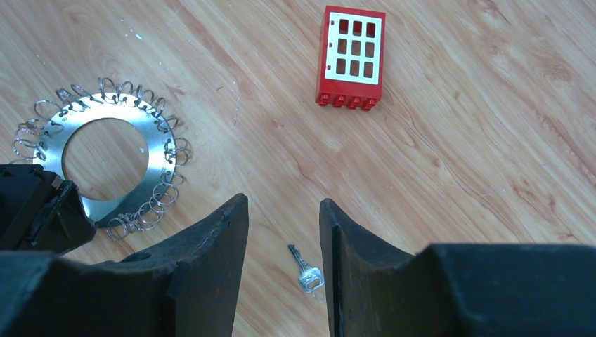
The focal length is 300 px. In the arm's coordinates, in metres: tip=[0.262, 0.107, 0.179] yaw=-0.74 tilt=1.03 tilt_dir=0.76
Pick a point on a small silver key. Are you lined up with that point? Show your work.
Small silver key: at (307, 270)
Where the gripper would land if it went straight down: (273, 207)
Offset right in the picture ~ 0.035 m
Offset up in the picture ~ -0.065 m
Picture right, in the arm's axes = (cos(yaw), sin(yaw)) = (cos(-0.74), sin(-0.74)) = (0.738, -0.674)
Picture up, in the arm's axes = (-sin(yaw), cos(yaw)) = (0.674, 0.738)
Move = offset right * picture right + offset up * picture up = 0.035 * (0.738, -0.674) + (-0.065) * (0.674, 0.738) = (-0.018, -0.072) m
Target = tip + move = (0.262, 0.107) + (-0.018, -0.072) = (0.244, 0.035) m
Length of the move = sqrt((-0.018)**2 + (-0.072)**2) = 0.074 m
Lined up (within 0.02 m)? 0.074 >= 0.02, so no
